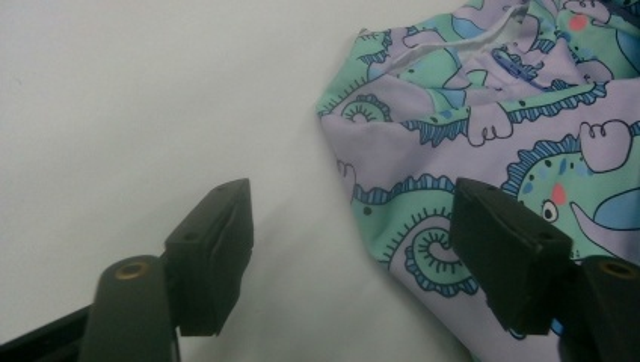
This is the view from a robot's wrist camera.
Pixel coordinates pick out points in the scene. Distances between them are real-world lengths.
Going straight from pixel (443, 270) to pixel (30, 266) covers 13.8 centimetres.
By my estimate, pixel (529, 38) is 17.5 centimetres from the camera.
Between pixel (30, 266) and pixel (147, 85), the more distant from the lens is pixel (147, 85).
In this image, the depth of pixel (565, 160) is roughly 13.2 centimetres.
